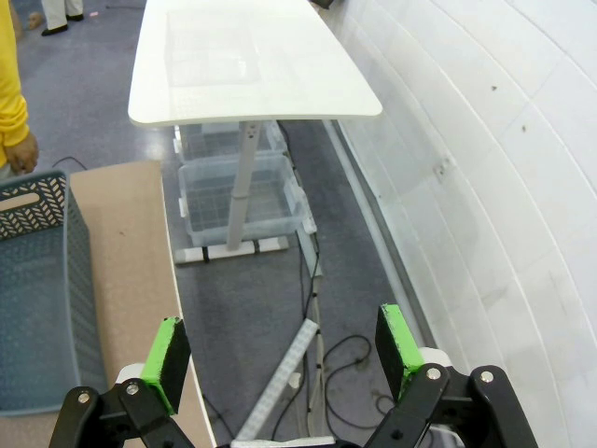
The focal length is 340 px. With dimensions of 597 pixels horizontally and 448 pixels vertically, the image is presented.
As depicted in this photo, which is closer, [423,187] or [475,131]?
[475,131]

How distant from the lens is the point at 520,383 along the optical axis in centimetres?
92.6

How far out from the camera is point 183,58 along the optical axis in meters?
0.73

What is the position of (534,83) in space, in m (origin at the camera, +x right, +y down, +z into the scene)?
(0.697, -0.438, 0.762)

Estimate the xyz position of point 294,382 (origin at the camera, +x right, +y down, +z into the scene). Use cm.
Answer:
(-1.7, 59.0, 124.1)

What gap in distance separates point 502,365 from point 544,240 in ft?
1.63

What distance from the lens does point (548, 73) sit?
700mm

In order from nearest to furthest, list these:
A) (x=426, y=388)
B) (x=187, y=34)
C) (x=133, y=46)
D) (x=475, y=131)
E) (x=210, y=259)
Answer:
1. (x=426, y=388)
2. (x=187, y=34)
3. (x=475, y=131)
4. (x=210, y=259)
5. (x=133, y=46)

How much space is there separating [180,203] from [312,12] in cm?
94.0

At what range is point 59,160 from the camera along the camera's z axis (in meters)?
1.48

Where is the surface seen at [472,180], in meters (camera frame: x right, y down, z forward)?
(0.619, -0.181, 1.091)

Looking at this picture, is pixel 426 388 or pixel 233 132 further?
pixel 233 132

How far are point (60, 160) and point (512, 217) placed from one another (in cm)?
207.3

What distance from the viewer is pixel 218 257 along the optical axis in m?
1.45

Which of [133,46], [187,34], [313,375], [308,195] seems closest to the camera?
[187,34]

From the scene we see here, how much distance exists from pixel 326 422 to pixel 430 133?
1219 millimetres

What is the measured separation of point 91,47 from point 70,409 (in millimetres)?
2888

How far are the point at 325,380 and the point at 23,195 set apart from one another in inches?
47.59

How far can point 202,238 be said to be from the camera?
1.40 meters

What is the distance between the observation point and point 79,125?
161.9 centimetres

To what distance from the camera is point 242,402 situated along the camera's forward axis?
1164 millimetres

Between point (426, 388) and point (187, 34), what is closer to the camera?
point (426, 388)

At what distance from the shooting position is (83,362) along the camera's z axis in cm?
27.6
